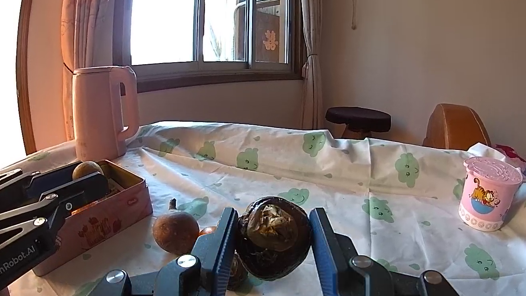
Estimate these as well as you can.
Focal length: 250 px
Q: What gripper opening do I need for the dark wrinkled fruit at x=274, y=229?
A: Best guess: 3.6 cm.
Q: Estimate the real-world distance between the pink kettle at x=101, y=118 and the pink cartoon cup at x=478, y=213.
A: About 71.7 cm apart.
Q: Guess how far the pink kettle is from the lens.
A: Somewhere near 44.7 cm.
